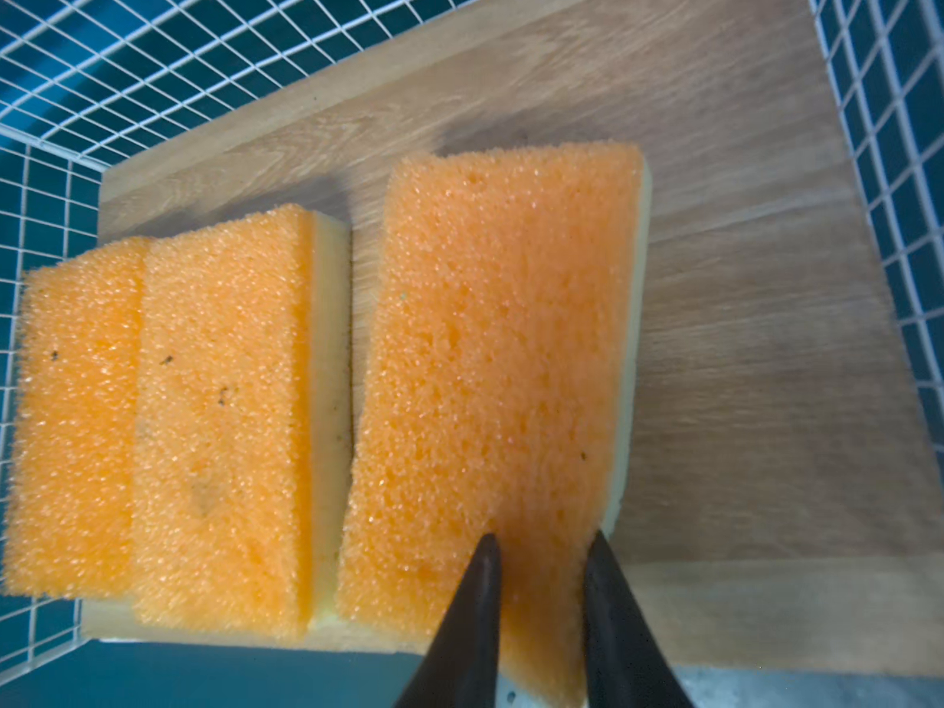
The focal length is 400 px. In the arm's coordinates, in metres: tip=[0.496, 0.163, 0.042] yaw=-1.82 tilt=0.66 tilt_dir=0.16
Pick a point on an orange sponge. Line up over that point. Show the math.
Orange sponge: pixel (79, 313)
Where the gripper would land: (533, 559)
Gap right in the picture ≈ -0.175 m
Gap up in the picture ≈ 0.063 m
Picture right, in the arm's axes = (cos(yaw), sin(yaw)) = (cos(-1.82), sin(-1.82)) = (-0.247, -0.969)
Picture up, in the arm's axes = (-sin(yaw), cos(yaw)) = (0.969, -0.247)
Move = gap right · picture right + gap up · picture up = -0.175 · (-0.247, -0.969) + 0.063 · (0.969, -0.247) = (0.104, 0.154) m
New position = tip + move = (0.496, 0.163) + (0.104, 0.154) = (0.600, 0.317) m
Distance to move = √(0.104² + 0.154²) = 0.186 m
Lined up before moving (within 0.02 m)? 0.186 ≥ 0.02, so no
